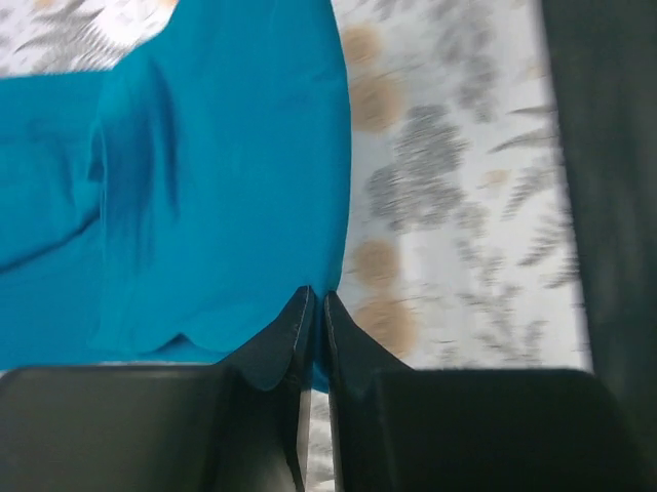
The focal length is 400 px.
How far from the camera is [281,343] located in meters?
0.092

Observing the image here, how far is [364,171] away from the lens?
0.260m

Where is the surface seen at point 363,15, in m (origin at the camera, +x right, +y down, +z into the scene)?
(0.030, -0.160, 0.272)

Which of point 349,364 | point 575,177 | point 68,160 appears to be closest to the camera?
point 349,364

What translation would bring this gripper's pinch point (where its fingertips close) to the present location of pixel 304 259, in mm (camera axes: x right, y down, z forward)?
(-8, -12, 88)

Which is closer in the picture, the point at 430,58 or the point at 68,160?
the point at 430,58

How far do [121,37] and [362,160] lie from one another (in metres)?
0.209

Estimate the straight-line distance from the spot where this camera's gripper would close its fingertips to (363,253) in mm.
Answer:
109

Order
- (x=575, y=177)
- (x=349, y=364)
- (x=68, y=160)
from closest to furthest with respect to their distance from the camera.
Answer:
(x=349, y=364)
(x=575, y=177)
(x=68, y=160)

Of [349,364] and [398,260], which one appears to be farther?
[398,260]

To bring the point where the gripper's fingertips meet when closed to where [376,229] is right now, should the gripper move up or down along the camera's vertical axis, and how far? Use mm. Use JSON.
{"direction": "up", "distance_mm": 31}

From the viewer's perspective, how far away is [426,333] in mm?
242

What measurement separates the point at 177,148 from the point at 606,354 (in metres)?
0.292

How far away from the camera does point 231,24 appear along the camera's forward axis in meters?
0.262

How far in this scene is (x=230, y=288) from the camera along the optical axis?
0.825 ft

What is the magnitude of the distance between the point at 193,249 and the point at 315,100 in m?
0.121

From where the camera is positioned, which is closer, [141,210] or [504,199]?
[504,199]

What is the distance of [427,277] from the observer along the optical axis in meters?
0.246

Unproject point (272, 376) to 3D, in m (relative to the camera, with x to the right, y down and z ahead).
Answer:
(-0.009, 0.023, 0.072)

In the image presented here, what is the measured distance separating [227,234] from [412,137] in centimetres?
13.3

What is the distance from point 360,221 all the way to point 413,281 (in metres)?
0.049

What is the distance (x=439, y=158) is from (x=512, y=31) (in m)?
0.096

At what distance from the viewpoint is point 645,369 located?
222 mm

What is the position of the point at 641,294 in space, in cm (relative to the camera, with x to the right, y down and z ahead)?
(18.3, 2.6, 22.6)

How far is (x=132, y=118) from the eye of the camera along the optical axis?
0.883 feet

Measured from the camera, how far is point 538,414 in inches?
1.22

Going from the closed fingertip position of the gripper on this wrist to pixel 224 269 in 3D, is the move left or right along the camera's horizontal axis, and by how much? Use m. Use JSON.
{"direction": "left", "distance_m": 0.059}
